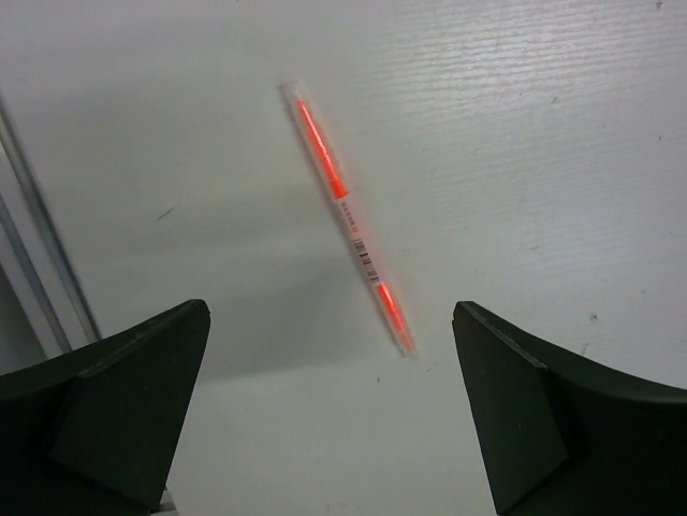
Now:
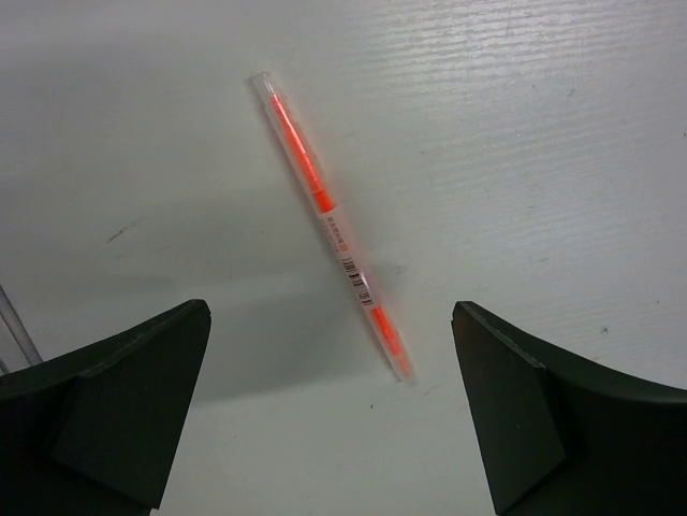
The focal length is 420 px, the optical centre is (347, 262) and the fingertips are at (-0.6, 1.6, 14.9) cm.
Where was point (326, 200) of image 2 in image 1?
[340, 188]
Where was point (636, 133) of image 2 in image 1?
[614, 136]
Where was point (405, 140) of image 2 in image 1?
[409, 138]
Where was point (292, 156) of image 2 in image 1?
[313, 150]
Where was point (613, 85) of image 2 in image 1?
[591, 94]
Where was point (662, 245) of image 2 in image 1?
[646, 239]
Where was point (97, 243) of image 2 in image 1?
[148, 222]
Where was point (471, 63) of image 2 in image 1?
[466, 74]
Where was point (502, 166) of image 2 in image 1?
[494, 162]
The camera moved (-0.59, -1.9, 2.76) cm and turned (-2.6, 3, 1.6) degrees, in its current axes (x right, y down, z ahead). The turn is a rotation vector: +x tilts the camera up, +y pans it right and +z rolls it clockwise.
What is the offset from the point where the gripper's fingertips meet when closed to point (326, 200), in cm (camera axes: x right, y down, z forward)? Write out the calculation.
In image 1: (340, 188)
Lens distortion: small
With the camera's turn undone = (340, 188) rotated by (2.6, -3, -1.6) degrees = (315, 169)
Parallax in y = 169 − 200 = -31 px
Pixels from centre = 169 − 262 = -93 px
Depth = (focal length × move down − pixels from centre × move ahead) ÷ parallax = (420 × (-1.9) − (-93) × 2.76) ÷ (-31) = (-798 − (-256.68)) ÷ (-31) = -541.32 ÷ (-31) = 17.5 cm
Right of the camera = (x − centre x) × depth ÷ focal length = (326 − 347) × 17.5 ÷ 420 = -0.9 cm
Down from the camera = (y − centre y) × depth ÷ focal length = (200 − 262) × 17.5 ÷ 420 = -2.6 cm
Offset = (right, down, depth) − fingertips = (-0.9, -2.6, 17.5) − (-0.6, 1.6, 14.9) = (-0.3, -4.2, 2.6) cm
Between the fingers? no
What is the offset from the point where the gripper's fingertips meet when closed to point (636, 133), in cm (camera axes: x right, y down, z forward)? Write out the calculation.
In image 1: (614, 136)
Lens distortion: small
With the camera's turn undone = (614, 136) rotated by (2.6, -3, -1.6) degrees = (584, 112)
Parallax in x = 584 − 636 = -52 px
Pixels from centre = 584 − 347 = 237 px
Depth = (focal length × move right − pixels from centre × move ahead) ÷ parallax = (420 × (-0.59) − 237 × 2.76) ÷ (-52) = (-247.8 − 654.12) ÷ (-52) = -901.92 ÷ (-52) = 17.3 cm
Right of the camera ≈ 12.1 cm
Down from the camera ≈ -5.4 cm
Offset = (right, down, depth) − fingertips = (12.1, -5.4, 17.3) − (-0.6, 1.6, 14.9) = (12.7, -7.0, 2.4) cm
Between the fingers? no
